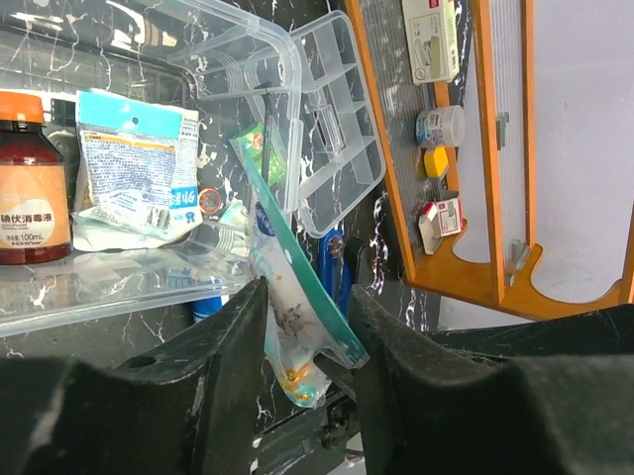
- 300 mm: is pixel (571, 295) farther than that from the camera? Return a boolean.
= True
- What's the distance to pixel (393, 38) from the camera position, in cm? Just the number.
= 51.0
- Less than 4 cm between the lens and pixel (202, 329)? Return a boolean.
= False
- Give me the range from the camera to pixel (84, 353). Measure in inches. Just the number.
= 11.8
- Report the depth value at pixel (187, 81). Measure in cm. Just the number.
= 32.3
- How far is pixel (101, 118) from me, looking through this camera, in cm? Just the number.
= 25.1
